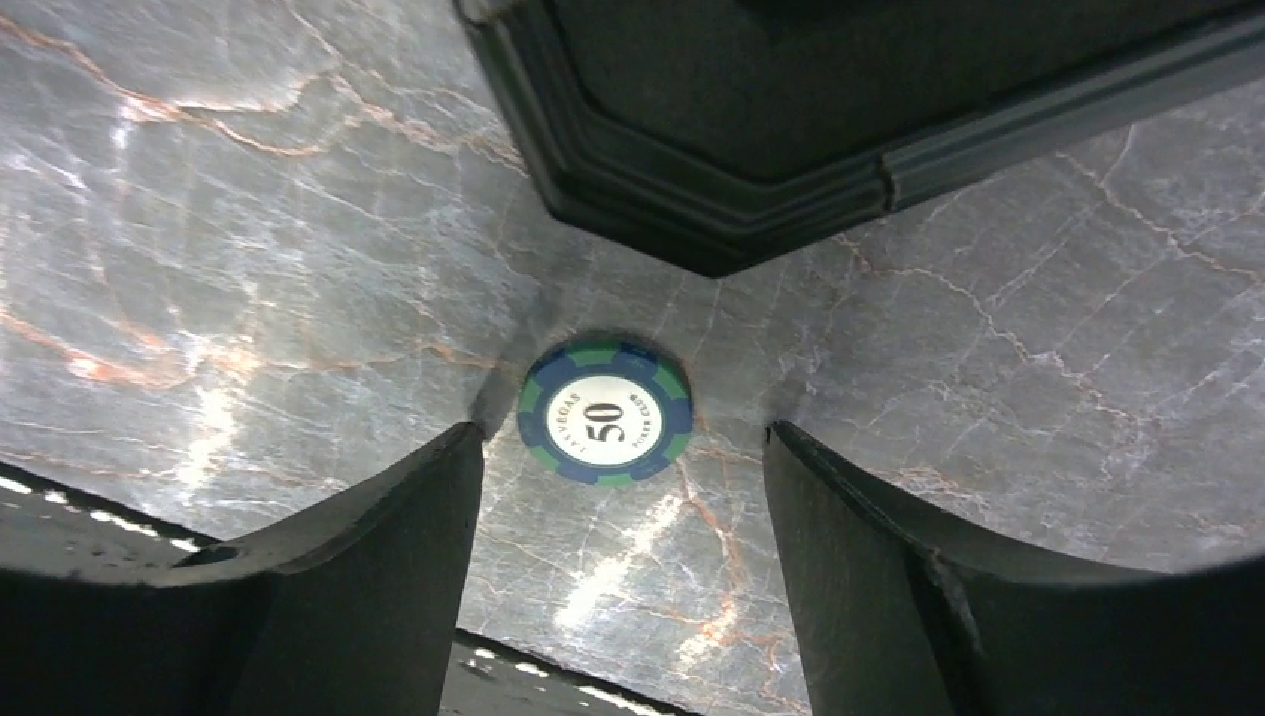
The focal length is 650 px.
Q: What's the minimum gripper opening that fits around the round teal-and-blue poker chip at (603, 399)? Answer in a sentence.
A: In reality, the round teal-and-blue poker chip at (603, 399) is 3.9cm wide.
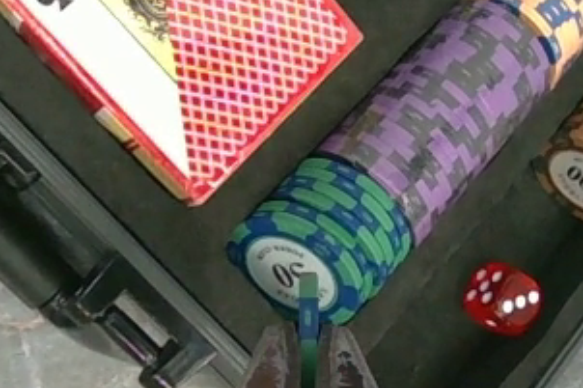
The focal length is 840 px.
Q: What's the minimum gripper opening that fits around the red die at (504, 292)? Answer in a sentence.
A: In reality, the red die at (504, 292) is 2.3cm wide.
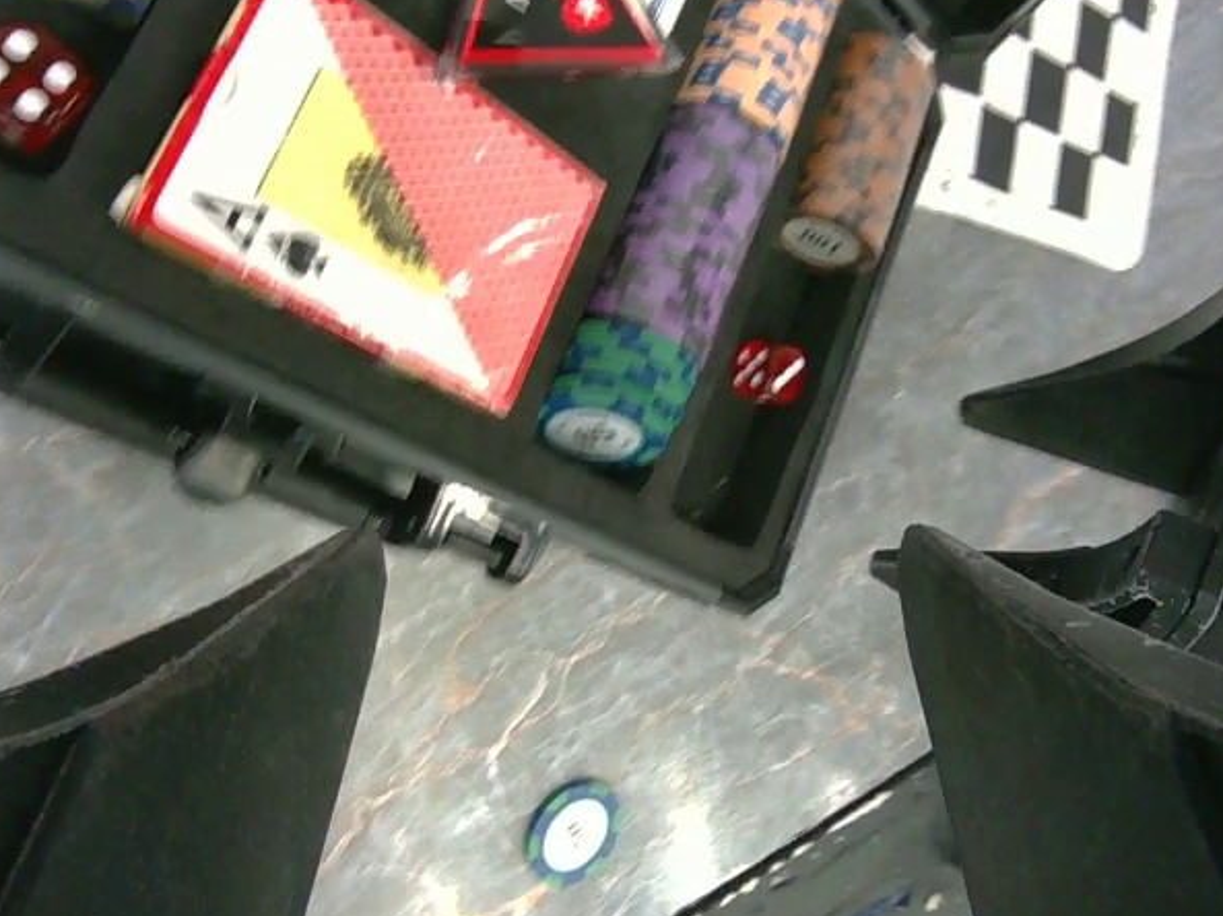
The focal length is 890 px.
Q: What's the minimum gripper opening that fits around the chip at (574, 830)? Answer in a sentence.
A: In reality, the chip at (574, 830) is 3.9cm wide.
